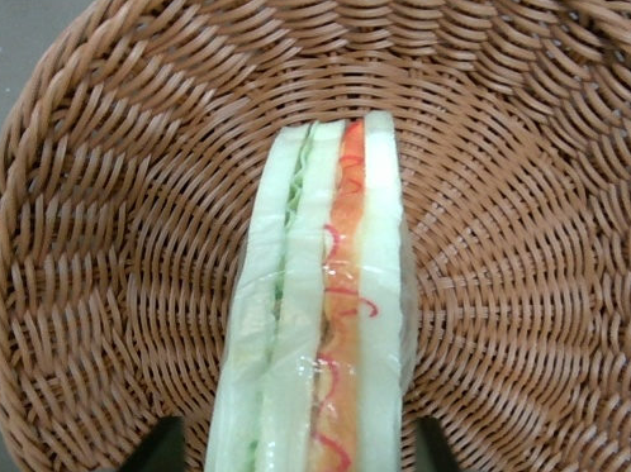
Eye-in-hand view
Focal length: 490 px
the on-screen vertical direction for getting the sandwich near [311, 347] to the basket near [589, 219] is up
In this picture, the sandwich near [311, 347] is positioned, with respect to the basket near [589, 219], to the left.
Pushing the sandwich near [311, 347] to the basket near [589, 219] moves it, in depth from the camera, farther
